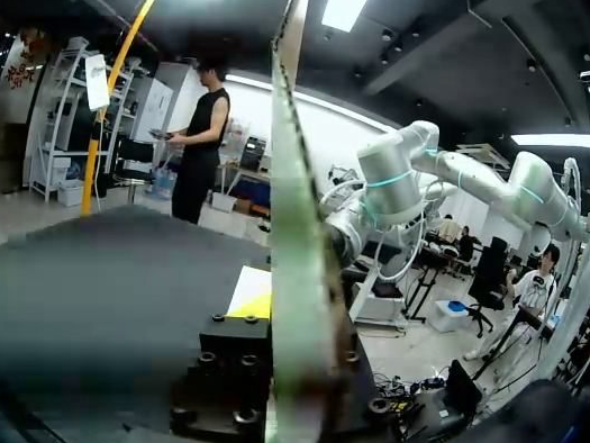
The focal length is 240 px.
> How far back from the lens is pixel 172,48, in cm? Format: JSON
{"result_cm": 357.2}
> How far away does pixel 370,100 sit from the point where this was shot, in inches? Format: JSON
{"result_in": 168.3}
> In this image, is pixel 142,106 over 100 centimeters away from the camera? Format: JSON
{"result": true}
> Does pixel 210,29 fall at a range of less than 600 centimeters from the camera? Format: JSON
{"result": true}
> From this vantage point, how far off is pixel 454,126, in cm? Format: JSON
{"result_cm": 438.7}
